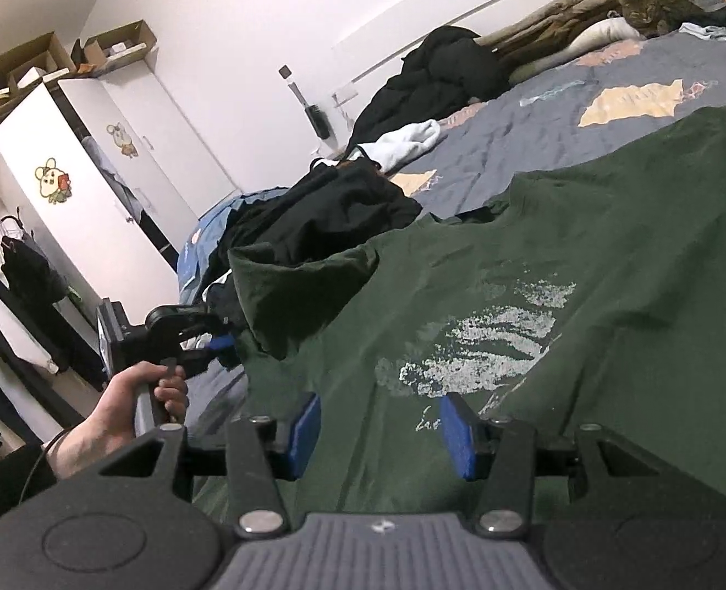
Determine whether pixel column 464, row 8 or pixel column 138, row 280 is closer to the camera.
pixel column 464, row 8
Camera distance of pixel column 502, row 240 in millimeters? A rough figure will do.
391 millimeters
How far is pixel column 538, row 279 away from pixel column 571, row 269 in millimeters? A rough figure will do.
30 millimeters
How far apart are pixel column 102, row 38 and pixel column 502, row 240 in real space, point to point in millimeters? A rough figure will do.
2583 millimeters
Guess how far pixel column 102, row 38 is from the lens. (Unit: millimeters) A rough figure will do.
1690 millimeters
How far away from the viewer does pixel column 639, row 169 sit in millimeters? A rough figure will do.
309 millimeters
